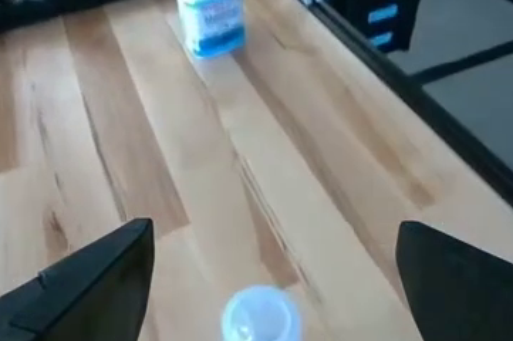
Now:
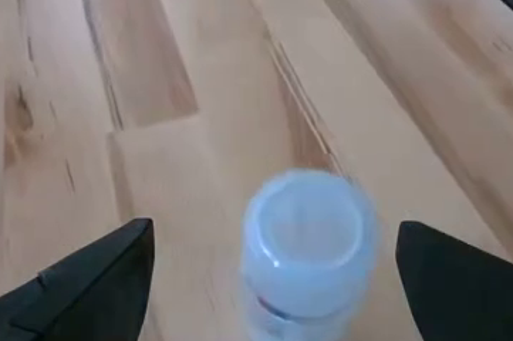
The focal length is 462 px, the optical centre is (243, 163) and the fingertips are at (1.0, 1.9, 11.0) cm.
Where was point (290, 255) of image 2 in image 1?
out of view
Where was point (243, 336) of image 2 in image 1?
out of view
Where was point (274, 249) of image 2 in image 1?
[240, 338]
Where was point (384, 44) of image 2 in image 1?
[322, 155]
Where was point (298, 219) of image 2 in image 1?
[254, 319]
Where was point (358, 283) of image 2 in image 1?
out of view
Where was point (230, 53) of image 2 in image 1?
[209, 173]
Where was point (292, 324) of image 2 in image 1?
out of view
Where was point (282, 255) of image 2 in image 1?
out of view
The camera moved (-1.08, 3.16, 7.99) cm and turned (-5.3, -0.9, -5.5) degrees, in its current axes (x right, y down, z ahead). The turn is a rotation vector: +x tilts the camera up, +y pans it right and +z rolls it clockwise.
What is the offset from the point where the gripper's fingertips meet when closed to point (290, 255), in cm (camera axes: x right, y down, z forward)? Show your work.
Match in image 1: out of view, so can't triangulate
Depth by eye: about 10.2 cm
Right of the camera = (x - centre x) * depth / focal length = (290 - 243) * 10.2 / 462 = 1.0 cm
Down from the camera = (y - centre y) * depth / focal length = (255 - 163) * 10.2 / 462 = 2.0 cm
From the fingertips = (right, down, depth) - fingertips = (1.0, 2.0, 10.2) - (1.0, 1.9, 11.0) = (0.0, 0.1, -0.8) cm
Between the fingers? yes
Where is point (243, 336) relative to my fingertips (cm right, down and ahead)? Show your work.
Match in image 1: out of view, so can't triangulate
Depth by eye: about 15.1 cm
Right of the camera = (x - centre x) * depth / focal length = (243 - 243) * 15.1 / 462 = 0.0 cm
Down from the camera = (y - centre y) * depth / focal length = (336 - 163) * 15.1 / 462 = 5.7 cm
From the fingertips = (right, down, depth) - fingertips = (0.0, 5.7, 15.1) - (1.0, 1.9, 11.0) = (-1.0, 3.8, 4.1) cm
Between the fingers? no
